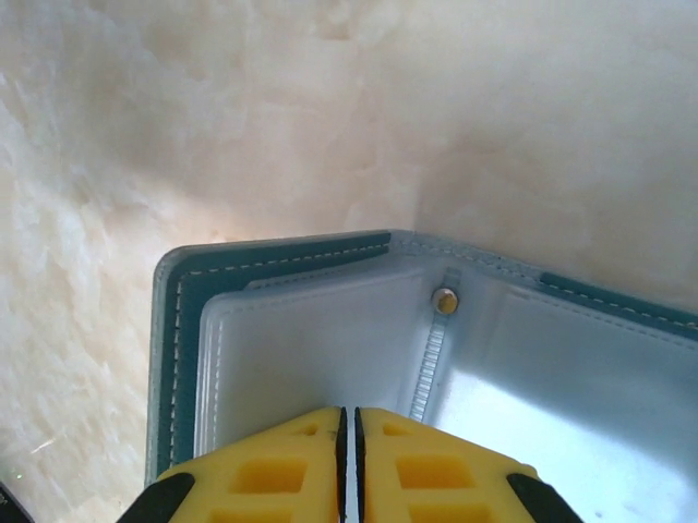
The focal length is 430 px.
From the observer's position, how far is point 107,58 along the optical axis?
167 millimetres

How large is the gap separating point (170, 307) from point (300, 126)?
0.261 feet

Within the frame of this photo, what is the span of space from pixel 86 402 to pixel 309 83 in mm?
214

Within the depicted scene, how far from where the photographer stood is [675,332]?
0.089m

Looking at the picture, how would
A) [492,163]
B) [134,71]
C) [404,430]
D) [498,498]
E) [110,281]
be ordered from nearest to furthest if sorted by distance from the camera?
[498,498]
[404,430]
[492,163]
[134,71]
[110,281]

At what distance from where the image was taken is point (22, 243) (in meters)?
0.233

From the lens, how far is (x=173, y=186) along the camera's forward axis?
6.36 inches

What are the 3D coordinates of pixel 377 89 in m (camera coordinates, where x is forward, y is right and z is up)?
(0.114, 0.008, 0.047)

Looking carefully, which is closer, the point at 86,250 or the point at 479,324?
the point at 479,324

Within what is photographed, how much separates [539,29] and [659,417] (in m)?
0.087

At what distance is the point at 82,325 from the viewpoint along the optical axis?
0.218 metres

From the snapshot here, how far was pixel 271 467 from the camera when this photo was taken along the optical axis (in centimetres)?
7.0

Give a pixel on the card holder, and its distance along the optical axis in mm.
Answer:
(295,327), 76 mm

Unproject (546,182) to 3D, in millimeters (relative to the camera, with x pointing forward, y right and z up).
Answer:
(98, 45, 19)

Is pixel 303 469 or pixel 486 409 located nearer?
pixel 303 469

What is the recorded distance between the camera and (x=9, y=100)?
0.689 ft

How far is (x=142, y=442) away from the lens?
21.1cm

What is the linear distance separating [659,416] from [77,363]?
0.833 feet
